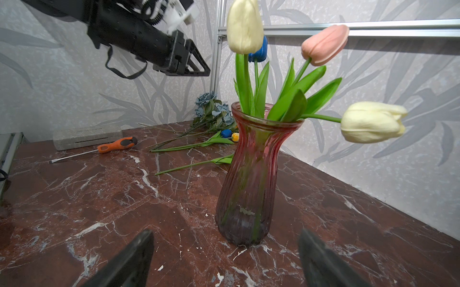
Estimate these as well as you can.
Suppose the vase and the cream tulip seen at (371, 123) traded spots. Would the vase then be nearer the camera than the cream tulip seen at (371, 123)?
Yes

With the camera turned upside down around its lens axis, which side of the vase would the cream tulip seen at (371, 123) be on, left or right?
Left

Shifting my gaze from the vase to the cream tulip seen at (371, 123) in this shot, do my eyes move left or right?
Right

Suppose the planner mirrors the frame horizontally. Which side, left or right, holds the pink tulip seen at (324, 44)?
Left

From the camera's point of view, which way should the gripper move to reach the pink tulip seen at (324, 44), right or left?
Right

